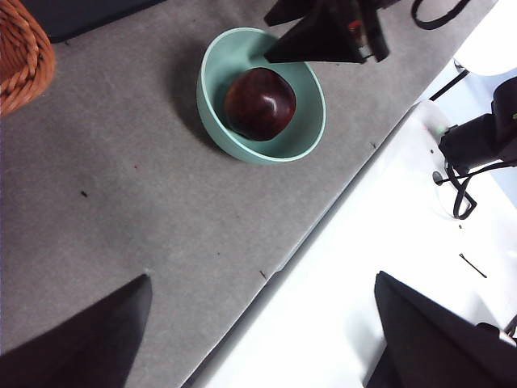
Move the end effector until it points at the wicker basket at (20,56) — how far in each direction, sideways and vertical?
Answer: left: 14.6 cm, then up: 7.1 cm
what correction lines the end effector up with the plum at (258,102)? horizontal and vertical
Answer: left: 0.6 cm, then up: 3.6 cm
In the direction the fingers point, how far is the wicker basket at (20,56) ahead of the jaws?
Answer: roughly 12.8 cm
How far must I push the gripper forward so the fingertips line up with the plum at (258,102)?
Answer: roughly 20.4 cm
